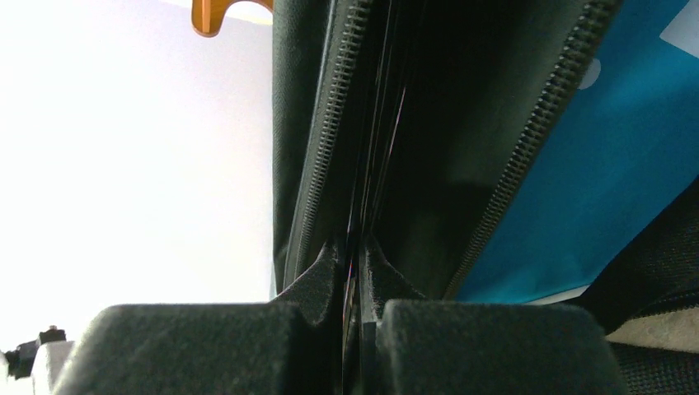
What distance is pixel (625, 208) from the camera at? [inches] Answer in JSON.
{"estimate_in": 5.0}

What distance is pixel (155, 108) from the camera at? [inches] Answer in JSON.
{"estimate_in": 27.7}

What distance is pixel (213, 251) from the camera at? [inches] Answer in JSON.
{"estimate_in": 28.8}

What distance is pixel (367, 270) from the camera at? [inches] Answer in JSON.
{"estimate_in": 4.0}

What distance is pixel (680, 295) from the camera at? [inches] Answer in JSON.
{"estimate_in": 4.6}

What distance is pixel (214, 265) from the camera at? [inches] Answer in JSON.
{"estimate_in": 28.7}

